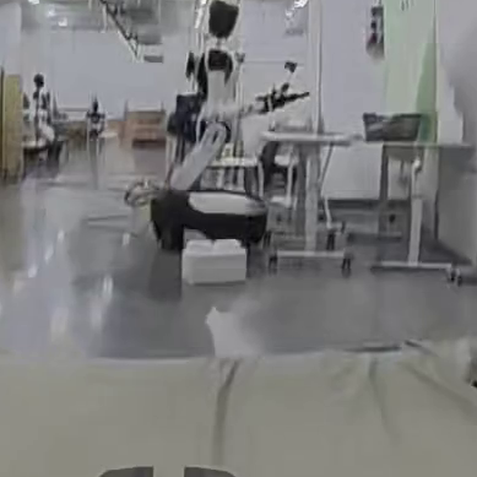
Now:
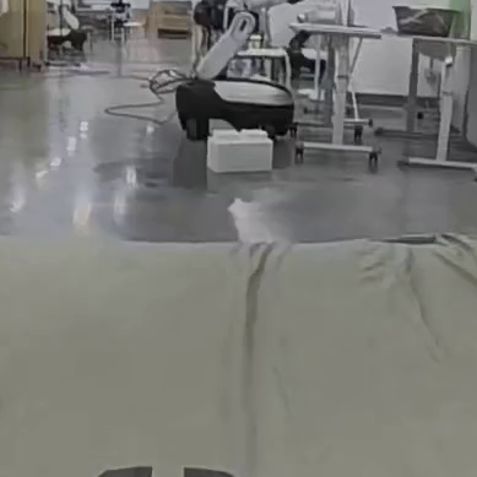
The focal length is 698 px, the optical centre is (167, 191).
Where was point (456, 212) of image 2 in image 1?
[428, 313]
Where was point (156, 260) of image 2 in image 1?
[131, 373]
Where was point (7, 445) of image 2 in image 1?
out of view
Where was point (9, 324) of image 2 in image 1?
out of view
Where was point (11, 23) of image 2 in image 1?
out of view
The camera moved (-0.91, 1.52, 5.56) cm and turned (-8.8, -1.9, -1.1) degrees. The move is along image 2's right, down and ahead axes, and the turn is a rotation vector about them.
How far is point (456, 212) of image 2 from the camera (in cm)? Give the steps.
Same point in image 1: (428, 313)
Lens distortion: too large to triangulate
Estimated depth ≈ 294.1 cm
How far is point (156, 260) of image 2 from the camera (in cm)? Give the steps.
Same point in image 1: (131, 373)
Lens distortion: small
With the camera's turn undone = (131, 373) rotated by (8.8, 1.9, 1.1) degrees = (153, 261)
Parallax in x = 153 - 156 = -3 px, too small to triangulate
Estimated depth ≈ 94.4 cm
